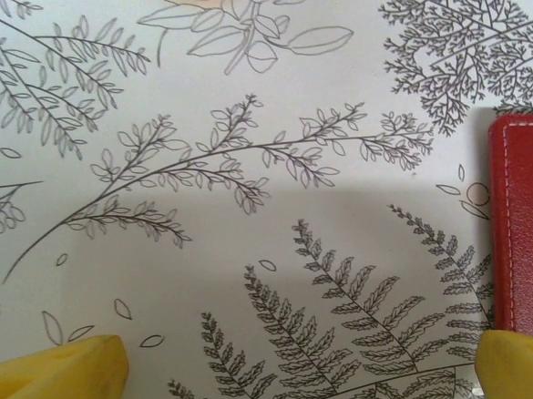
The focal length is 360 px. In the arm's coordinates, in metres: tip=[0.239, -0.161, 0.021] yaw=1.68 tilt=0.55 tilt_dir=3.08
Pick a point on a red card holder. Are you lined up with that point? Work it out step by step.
Red card holder: pixel (517, 150)
Going straight down, the gripper lands at: (298, 340)
Error right in the picture ≈ 0.065 m
Error up in the picture ≈ 0.054 m
Picture right, in the arm's axes = (cos(yaw), sin(yaw)) = (cos(1.68), sin(1.68)) = (-0.109, 0.994)
Picture up, in the arm's axes = (-sin(yaw), cos(yaw)) = (-0.994, -0.109)
Move = error right × picture right + error up × picture up = 0.065 × (-0.109, 0.994) + 0.054 × (-0.994, -0.109) = (-0.061, 0.059) m
New position = tip + move = (0.239, -0.161) + (-0.061, 0.059) = (0.178, -0.102) m
Distance to move = √((-0.061)² + 0.059²) = 0.085 m
Lined up (within 0.02 m)? 0.085 ≥ 0.02, so no
